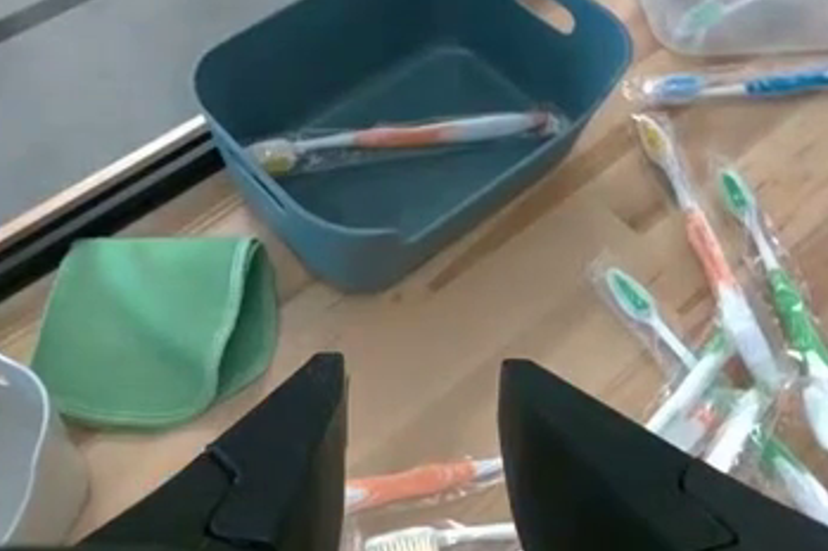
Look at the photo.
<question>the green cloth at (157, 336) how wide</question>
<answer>11.2 cm</answer>
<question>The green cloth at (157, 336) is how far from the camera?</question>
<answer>37.0 cm</answer>
